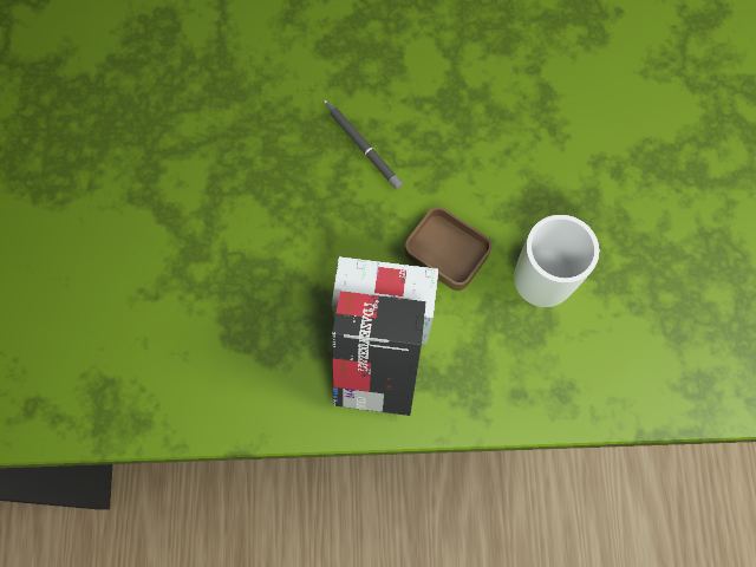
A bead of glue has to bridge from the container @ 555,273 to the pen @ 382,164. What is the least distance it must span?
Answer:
approx. 140 mm
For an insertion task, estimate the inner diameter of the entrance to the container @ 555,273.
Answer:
approx. 55 mm
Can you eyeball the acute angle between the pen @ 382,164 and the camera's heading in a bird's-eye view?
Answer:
approx. 38 deg
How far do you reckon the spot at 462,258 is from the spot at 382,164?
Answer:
approx. 127 mm
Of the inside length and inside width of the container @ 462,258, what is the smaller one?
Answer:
approx. 54 mm
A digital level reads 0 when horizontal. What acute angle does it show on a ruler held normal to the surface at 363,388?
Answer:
approx. 19 deg
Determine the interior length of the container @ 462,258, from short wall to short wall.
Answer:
approx. 68 mm
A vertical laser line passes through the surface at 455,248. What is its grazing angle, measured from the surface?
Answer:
approx. 90 deg
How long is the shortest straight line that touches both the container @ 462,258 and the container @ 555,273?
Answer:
approx. 28 mm
